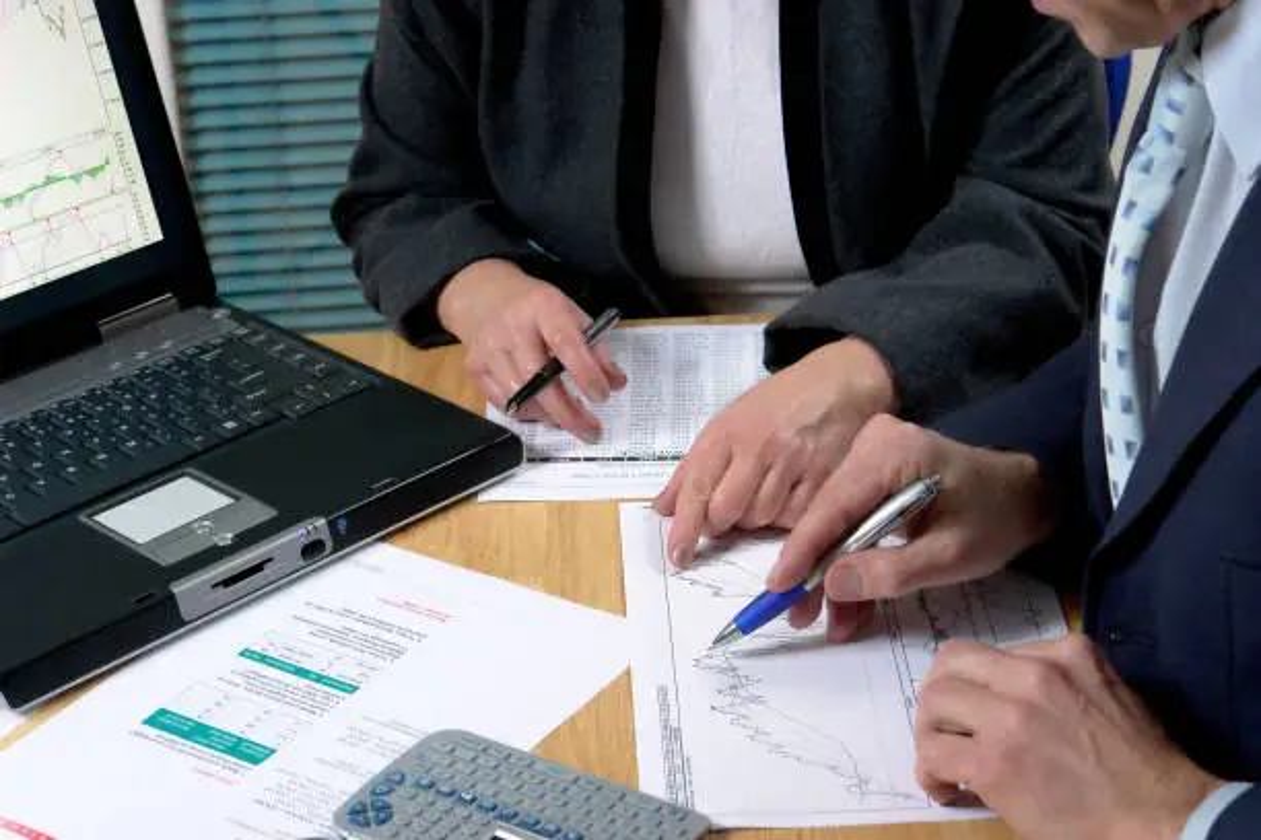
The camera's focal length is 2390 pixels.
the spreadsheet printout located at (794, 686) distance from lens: 46.0 inches
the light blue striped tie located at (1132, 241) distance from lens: 45.9 inches
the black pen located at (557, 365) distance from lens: 56.0 inches
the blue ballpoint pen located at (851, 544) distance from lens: 47.4 inches
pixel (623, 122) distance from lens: 60.7 inches
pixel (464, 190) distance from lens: 64.0 inches
